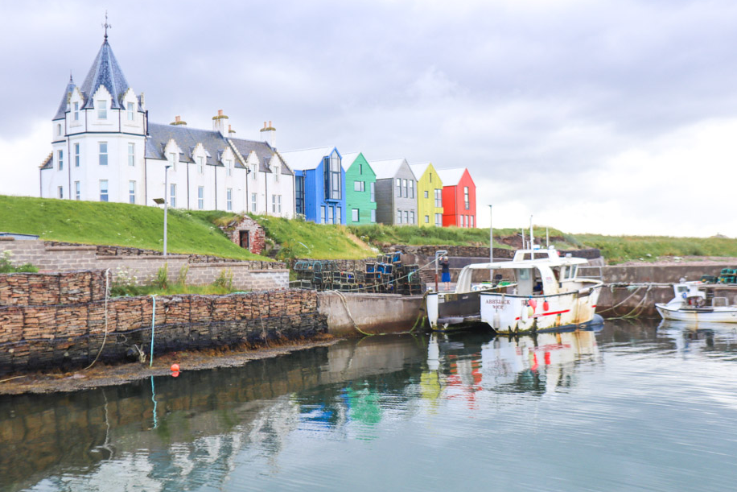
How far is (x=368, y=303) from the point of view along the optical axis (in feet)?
92.7

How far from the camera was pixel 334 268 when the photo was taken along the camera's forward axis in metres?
34.1

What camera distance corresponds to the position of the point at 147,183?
137 ft

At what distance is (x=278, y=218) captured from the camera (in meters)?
41.9

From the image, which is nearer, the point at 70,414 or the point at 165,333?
the point at 70,414

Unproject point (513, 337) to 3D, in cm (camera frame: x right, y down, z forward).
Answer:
(598, 378, 2774)

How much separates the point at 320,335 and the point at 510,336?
26.4 ft

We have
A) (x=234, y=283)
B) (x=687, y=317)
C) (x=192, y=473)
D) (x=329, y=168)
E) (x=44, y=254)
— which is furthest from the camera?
(x=329, y=168)

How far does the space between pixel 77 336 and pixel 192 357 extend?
3580mm

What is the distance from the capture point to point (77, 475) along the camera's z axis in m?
10.6

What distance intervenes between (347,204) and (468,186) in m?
15.7

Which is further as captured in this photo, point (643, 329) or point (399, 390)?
point (643, 329)

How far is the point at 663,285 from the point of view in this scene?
34311 mm

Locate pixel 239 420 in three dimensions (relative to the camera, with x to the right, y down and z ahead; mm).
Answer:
(-2683, 3624, 13913)

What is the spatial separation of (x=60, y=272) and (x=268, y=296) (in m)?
7.18

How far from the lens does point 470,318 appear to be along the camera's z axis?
2979 centimetres

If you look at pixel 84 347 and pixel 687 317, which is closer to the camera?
pixel 84 347

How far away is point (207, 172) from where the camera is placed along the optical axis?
46033 millimetres

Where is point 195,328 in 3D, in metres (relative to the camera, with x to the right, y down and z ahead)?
(-5.36, 2.56, 20.65)

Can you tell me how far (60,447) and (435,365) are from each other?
1165 cm

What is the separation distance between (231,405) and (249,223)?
23038mm

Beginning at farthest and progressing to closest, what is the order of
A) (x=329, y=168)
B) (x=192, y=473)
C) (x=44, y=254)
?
(x=329, y=168)
(x=44, y=254)
(x=192, y=473)

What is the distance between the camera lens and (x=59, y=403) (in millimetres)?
15016
